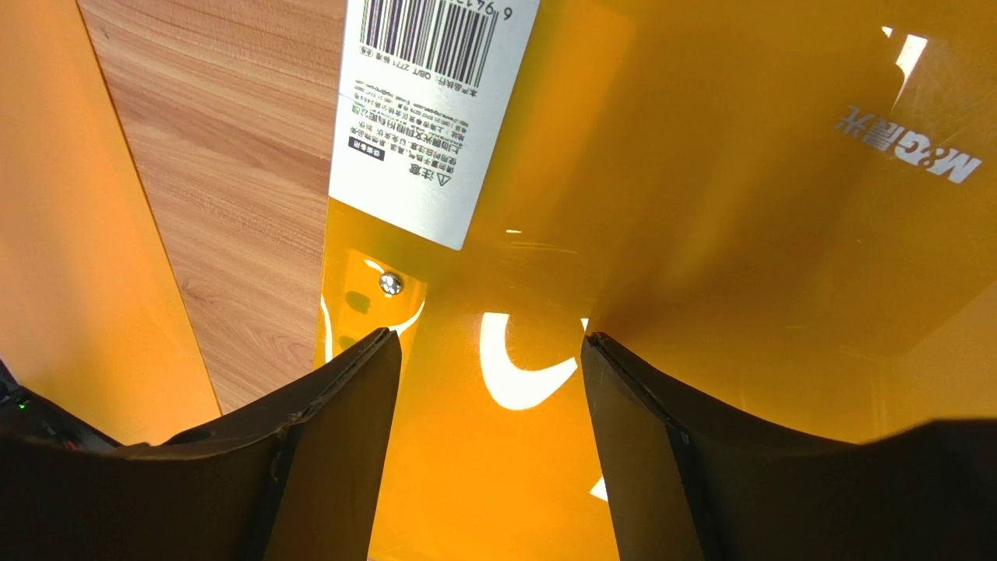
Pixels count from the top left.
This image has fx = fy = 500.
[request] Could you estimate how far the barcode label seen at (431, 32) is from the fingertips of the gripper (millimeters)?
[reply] 83 millimeters.
